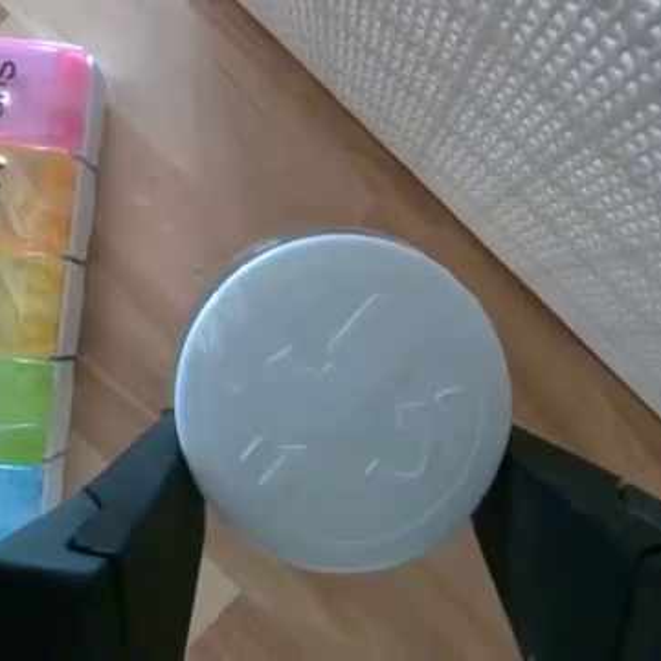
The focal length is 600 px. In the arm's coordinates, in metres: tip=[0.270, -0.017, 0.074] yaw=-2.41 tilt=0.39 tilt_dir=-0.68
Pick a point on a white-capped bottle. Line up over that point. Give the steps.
White-capped bottle: pixel (344, 447)
Where the gripper would land: (343, 433)
Error right in the picture ≈ 0.000 m
Error up in the picture ≈ 0.001 m
Picture right, in the arm's axes = (cos(yaw), sin(yaw)) = (cos(-2.41), sin(-2.41)) = (-0.744, -0.668)
Picture up, in the arm's axes = (-sin(yaw), cos(yaw)) = (0.668, -0.744)
Move = error right * picture right + error up * picture up = 0.000 * (-0.744, -0.668) + 0.001 * (0.668, -0.744) = (0.001, -0.001) m
New position = tip + move = (0.270, -0.017) + (0.001, -0.001) = (0.271, -0.018) m
Length of the move = sqrt(0.001^2 + (-0.001)^2) = 0.001 m
Already lined up (within 0.02 m)? 0.001 < 0.02, so yes
